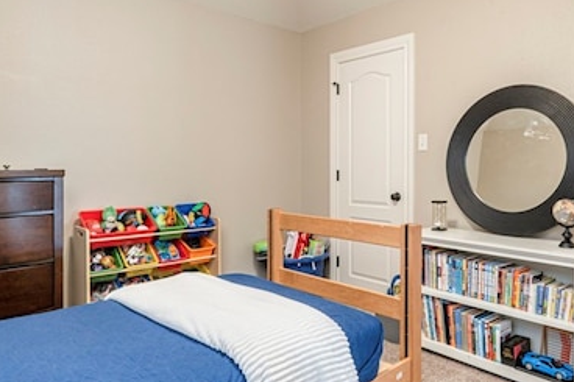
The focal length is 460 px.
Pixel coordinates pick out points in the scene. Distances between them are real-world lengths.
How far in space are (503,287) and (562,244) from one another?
1.29 feet

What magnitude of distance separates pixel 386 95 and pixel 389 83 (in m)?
0.10

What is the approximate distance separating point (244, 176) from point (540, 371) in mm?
2605

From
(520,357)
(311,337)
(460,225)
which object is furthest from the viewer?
(460,225)

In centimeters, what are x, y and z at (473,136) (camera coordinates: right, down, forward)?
(122, -36, 284)

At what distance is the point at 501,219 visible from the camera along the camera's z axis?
268 cm

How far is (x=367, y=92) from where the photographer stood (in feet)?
11.9

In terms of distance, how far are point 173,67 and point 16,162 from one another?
122 cm

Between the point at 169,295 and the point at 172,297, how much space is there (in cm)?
3

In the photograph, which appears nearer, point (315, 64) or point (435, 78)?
point (435, 78)

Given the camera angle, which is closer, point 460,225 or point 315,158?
point 460,225

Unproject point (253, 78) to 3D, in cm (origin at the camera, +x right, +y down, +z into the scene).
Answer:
(-27, -98, 398)

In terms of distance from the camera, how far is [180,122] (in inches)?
142

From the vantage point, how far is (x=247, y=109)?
13.0 feet

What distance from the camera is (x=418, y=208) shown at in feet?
10.8

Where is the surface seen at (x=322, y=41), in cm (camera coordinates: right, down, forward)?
(33, -136, 405)

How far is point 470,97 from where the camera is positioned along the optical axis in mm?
2893

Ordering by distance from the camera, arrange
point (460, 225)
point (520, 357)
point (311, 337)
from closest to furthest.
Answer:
1. point (311, 337)
2. point (520, 357)
3. point (460, 225)

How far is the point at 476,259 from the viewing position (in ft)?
8.47

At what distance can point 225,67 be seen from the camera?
3807 millimetres

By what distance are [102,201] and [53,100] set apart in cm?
72

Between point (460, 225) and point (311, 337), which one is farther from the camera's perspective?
point (460, 225)

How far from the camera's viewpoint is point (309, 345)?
137 cm
